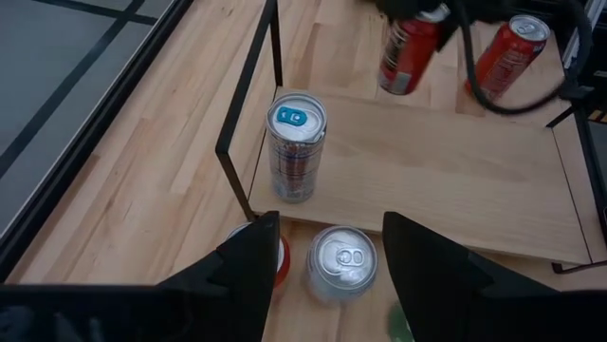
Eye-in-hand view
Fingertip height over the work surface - 281mm
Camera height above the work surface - 386mm
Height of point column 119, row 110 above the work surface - 0mm
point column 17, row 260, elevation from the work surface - 0mm
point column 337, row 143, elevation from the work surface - 44mm
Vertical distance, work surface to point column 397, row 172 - 42mm
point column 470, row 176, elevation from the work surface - 41mm
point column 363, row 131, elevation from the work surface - 43mm
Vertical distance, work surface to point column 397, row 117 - 43mm
